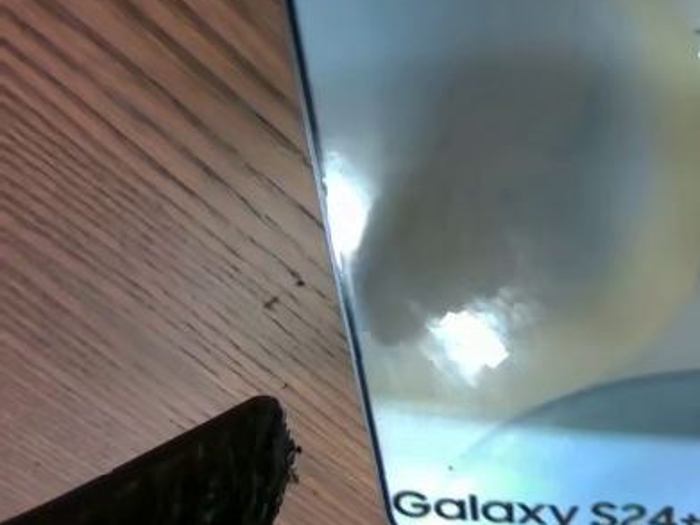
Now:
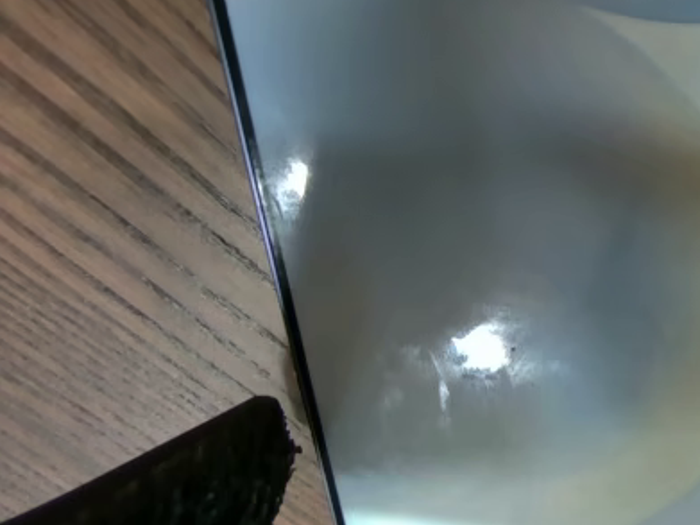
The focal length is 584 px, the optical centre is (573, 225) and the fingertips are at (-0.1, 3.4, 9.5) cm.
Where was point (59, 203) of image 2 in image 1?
[124, 87]
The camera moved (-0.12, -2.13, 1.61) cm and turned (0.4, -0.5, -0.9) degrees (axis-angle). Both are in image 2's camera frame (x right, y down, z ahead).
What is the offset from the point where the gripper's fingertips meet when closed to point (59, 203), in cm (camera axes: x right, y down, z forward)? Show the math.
In image 1: (124, 87)
Lens distortion: small
Corrected for the turn = (124, 87) rotated by (-0.4, 0.5, 0.9) degrees = (135, 85)
Shift in y = 85 - 203 = -118 px
Pixels from centre = 85 - 225 = -140 px
Depth = (focal length * move down - pixels from centre * move ahead) / shift = (584 * (-2.13) - (-140) * 1.61) / (-118) = (-1243.92 - (-225.4)) / (-118) = -1018.52 / (-118) = 8.6 cm
Right of the camera = (x - centre x) * depth / focal length = (59 - 573) * 8.6 / 584 = -7.6 cm
Down from the camera = (y - centre y) * depth / focal length = (203 - 225) * 8.6 / 584 = -0.3 cm
Offset = (right, down, depth) - fingertips = (-7.6, -0.3, 8.6) - (-0.1, 3.4, 9.5) = (-7.5, -3.7, -0.9) cm
Between the fingers? no
